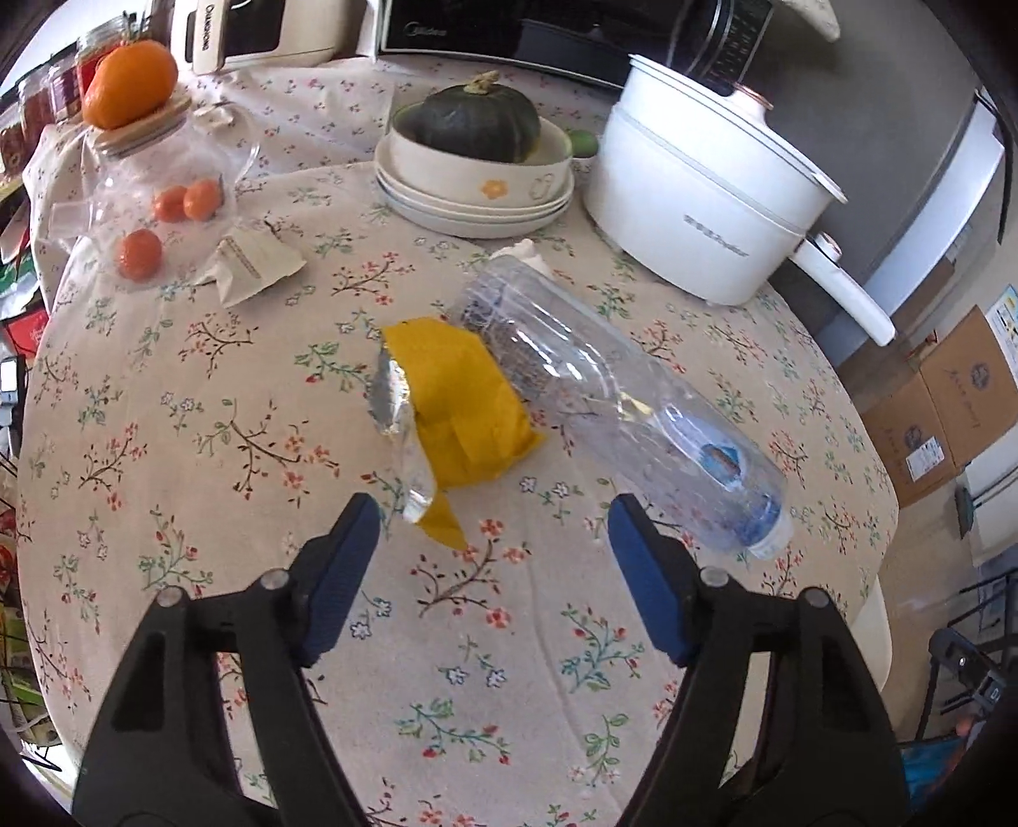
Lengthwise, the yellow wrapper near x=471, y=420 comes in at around 3.3 inches.
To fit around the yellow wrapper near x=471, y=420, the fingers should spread 1.8 inches.
